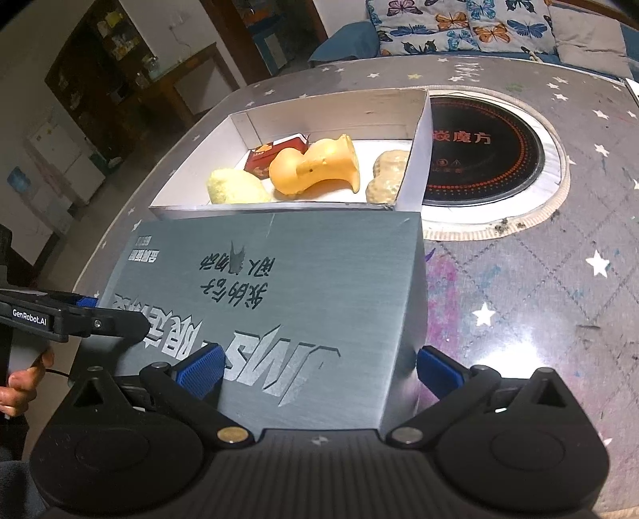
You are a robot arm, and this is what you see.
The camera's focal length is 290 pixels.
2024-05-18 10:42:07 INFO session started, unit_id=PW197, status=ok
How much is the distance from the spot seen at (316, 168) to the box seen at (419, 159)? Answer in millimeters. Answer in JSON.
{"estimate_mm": 94}
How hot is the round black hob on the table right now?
I can't tell its temperature from a photo.
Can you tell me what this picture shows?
A black gripper reaches toward a grey box with a white interior holding several yellowish items and a red packet, on a star-patterned table beside a round black hob, with another gripper at the left.
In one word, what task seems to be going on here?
Sorting
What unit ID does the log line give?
The unit ID is PW197.
